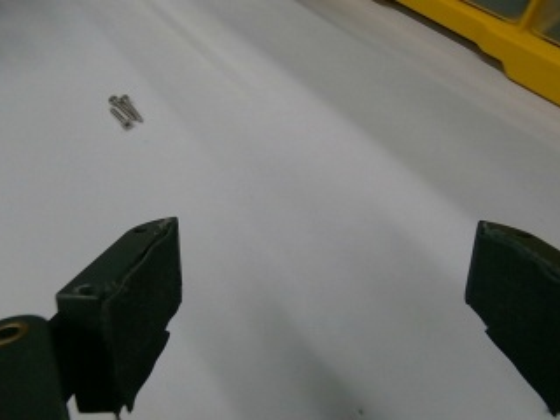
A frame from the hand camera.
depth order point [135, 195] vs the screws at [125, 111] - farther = the screws at [125, 111]
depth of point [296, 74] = 0.269 metres
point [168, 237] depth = 0.087 metres
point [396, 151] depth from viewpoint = 0.223 metres
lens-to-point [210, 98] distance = 0.261 metres
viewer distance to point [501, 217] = 0.194 metres
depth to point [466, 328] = 0.165 metres
